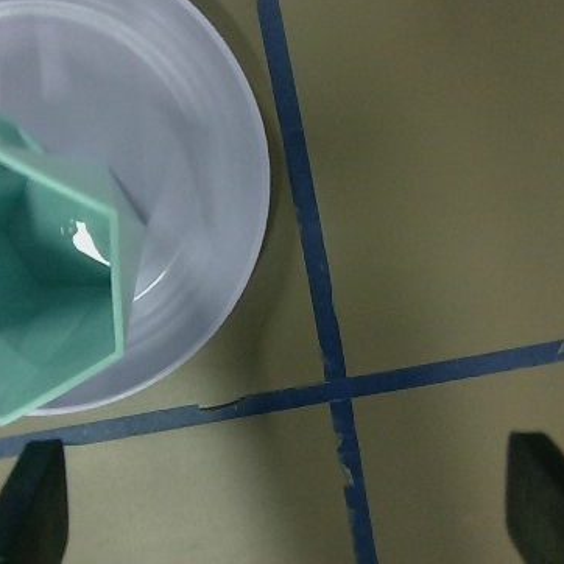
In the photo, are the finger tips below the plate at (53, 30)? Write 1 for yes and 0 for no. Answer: 1
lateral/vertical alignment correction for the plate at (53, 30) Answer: Left by 86 mm, up by 109 mm
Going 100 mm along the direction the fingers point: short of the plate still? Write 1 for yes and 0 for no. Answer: 1
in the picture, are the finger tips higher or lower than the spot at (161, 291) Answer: Lower
